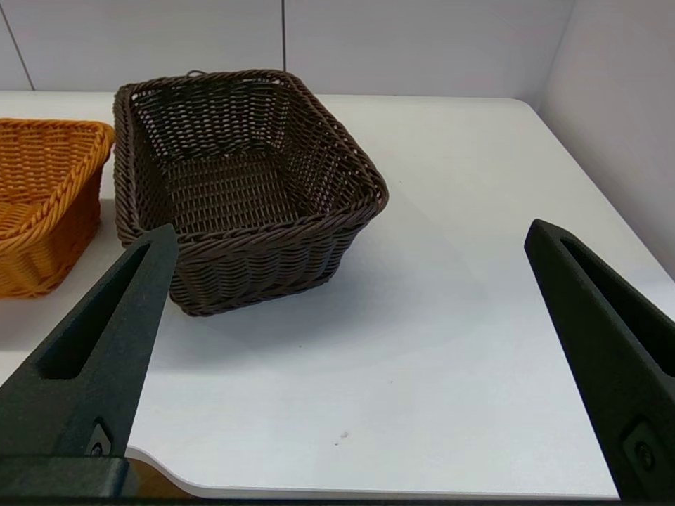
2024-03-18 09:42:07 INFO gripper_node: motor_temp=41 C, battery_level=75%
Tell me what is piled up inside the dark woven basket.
Nothing is piled up inside the dark woven basket; it is empty.

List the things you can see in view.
I can see a dark brown woven basket, part of an orange-brown woven basket, and two black gripper fingers.

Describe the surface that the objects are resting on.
They are resting on a smooth white tabletop with pale panels behind it.

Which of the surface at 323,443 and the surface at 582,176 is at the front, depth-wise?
surface at 323,443

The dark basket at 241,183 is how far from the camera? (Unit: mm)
505

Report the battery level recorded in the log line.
The recorded battery level is 75%.

